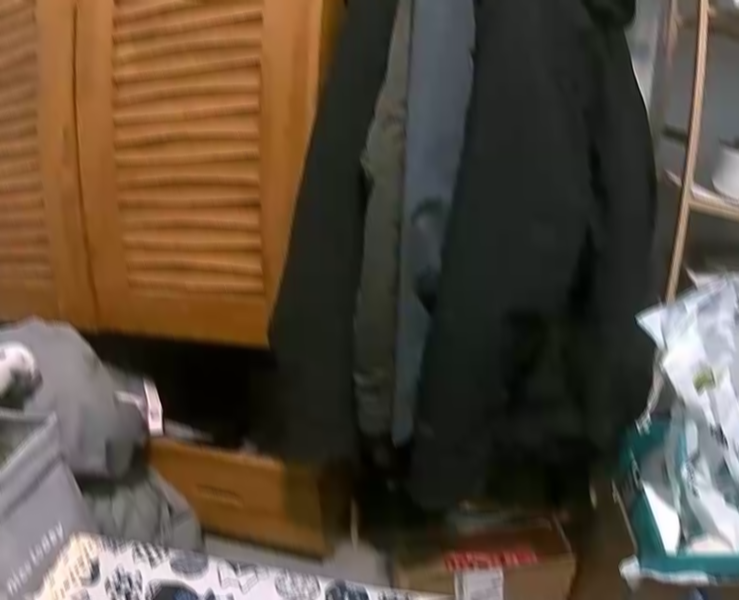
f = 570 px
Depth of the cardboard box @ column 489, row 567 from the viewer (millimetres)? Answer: roughly 756 millimetres
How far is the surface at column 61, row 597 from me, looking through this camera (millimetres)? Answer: roughly 444 millimetres
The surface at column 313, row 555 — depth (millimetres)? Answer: roughly 956 millimetres
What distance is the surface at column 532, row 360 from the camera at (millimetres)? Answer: roughly 724 millimetres
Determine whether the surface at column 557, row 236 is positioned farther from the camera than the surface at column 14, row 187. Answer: no
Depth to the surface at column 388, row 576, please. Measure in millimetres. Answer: roughly 920 millimetres
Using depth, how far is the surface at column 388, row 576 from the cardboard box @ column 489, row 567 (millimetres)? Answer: roughly 239 millimetres
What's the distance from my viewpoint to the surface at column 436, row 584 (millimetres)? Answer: roughly 758 millimetres
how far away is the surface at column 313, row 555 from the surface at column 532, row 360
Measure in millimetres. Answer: roughly 551 millimetres
